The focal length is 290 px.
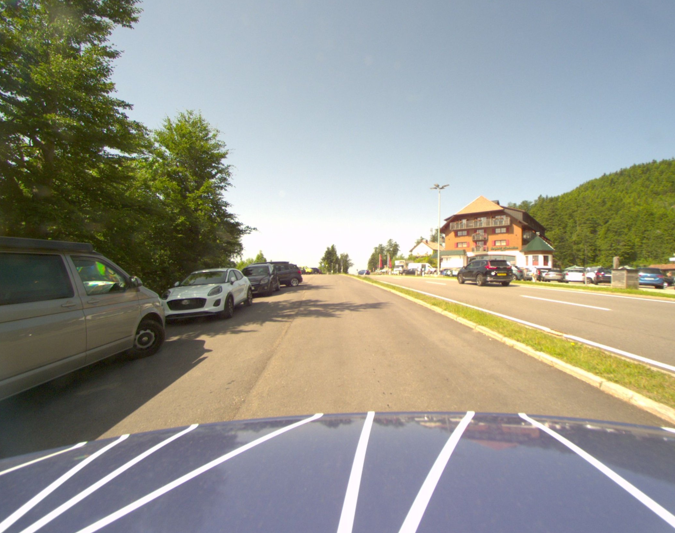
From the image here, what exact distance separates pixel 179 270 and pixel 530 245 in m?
65.5

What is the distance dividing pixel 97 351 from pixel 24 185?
5.18 meters

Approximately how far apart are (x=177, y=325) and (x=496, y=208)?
6910 cm

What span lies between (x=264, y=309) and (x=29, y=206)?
6.46 metres

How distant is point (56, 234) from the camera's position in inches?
325

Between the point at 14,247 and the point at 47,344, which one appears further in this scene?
the point at 14,247

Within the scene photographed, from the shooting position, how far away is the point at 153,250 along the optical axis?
15.9 m

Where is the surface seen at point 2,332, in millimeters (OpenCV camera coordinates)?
(-3420, 678, 3517)

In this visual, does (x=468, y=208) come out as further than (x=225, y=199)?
Yes

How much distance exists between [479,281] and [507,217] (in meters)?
56.6

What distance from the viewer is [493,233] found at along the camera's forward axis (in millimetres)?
64931

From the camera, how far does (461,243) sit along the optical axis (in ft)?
233

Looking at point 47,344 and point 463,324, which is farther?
point 463,324

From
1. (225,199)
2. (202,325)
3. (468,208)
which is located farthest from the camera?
(468,208)

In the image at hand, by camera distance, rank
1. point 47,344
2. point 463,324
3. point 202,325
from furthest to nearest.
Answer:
1. point 202,325
2. point 463,324
3. point 47,344

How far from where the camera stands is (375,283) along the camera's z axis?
21222 mm

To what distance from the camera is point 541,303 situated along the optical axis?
10039mm

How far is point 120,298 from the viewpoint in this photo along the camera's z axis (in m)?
5.27

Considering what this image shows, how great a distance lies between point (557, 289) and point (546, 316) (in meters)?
8.45

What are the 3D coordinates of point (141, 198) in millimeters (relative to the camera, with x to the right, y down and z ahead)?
(-7796, -2762, 13043)

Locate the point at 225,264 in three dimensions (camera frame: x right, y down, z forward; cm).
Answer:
(-1396, -24, 4009)

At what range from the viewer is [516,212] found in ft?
205

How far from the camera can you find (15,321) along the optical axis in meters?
3.67
